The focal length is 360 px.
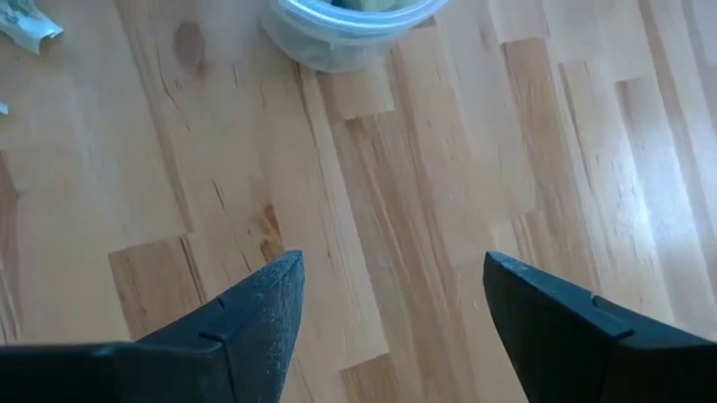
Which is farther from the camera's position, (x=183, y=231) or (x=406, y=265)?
(x=406, y=265)

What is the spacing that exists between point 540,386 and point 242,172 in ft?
0.58

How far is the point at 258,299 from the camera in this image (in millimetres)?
74

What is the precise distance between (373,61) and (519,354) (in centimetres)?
19.1

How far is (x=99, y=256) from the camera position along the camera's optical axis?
18.6 centimetres

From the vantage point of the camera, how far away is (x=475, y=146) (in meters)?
0.24

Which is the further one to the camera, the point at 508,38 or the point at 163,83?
the point at 508,38

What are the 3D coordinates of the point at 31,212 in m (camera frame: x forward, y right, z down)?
(0.180, -0.166, 0.005)

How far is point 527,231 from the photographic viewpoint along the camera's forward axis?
249 mm

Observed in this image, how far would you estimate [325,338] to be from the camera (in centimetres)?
21.2

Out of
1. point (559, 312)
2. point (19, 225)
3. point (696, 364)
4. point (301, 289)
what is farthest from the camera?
point (19, 225)

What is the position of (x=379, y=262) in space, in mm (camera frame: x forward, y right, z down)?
(222, 9, 37)

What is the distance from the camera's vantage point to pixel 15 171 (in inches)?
7.04

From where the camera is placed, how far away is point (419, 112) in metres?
0.23

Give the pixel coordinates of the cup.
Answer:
(353,22)

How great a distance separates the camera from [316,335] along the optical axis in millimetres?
211

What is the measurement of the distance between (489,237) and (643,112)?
0.552 ft

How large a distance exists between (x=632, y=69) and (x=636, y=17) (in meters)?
0.04
